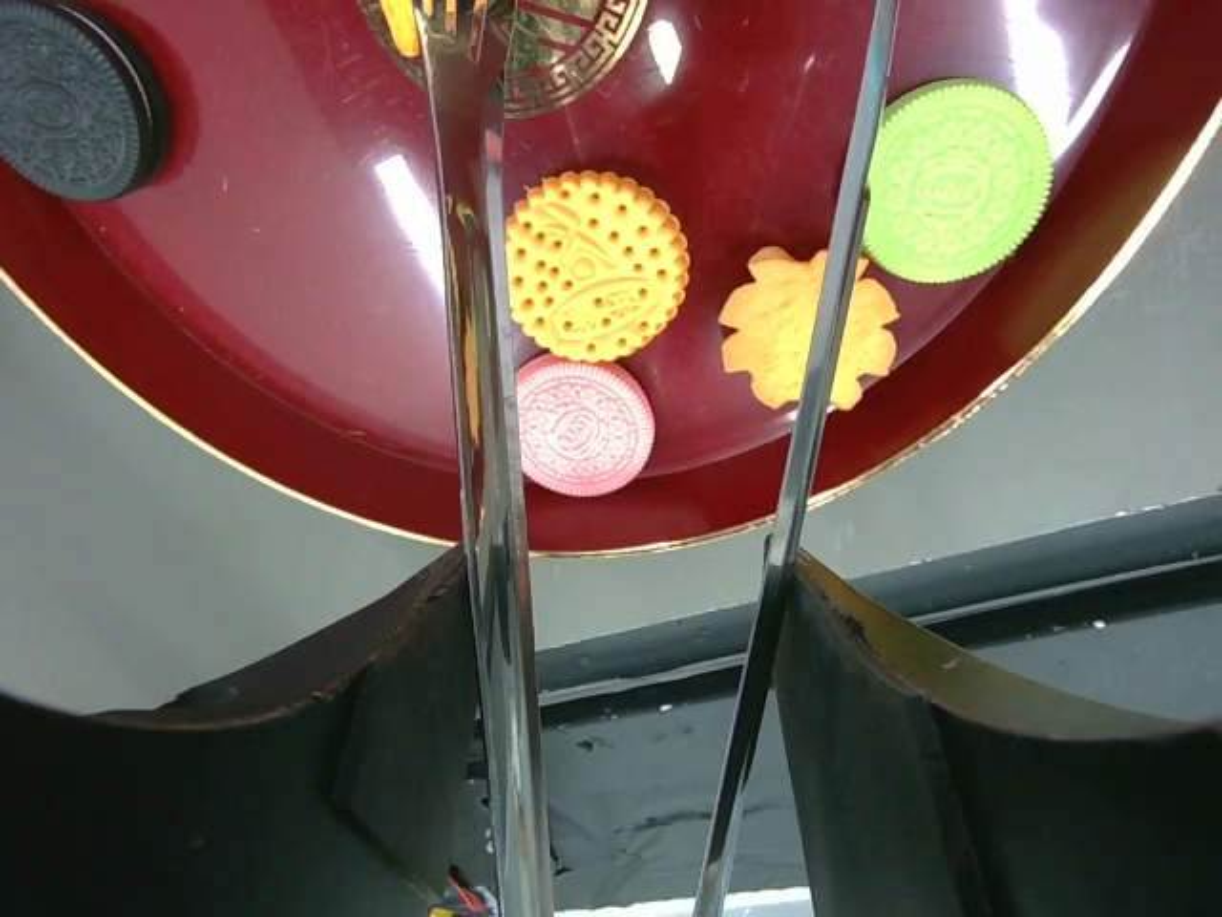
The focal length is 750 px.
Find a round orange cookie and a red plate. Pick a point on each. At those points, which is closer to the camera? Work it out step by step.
Round orange cookie: at (596, 264), depth: about 18.4 cm
Red plate: at (289, 365), depth: about 22.3 cm
Compare the depths: 18.4 < 22.3
Closer to the camera: round orange cookie
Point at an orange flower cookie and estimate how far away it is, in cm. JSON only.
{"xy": [764, 335], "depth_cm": 18.6}
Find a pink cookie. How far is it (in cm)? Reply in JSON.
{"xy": [583, 426], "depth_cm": 21.3}
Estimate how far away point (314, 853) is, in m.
0.068
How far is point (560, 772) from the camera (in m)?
0.308
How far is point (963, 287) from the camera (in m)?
0.186
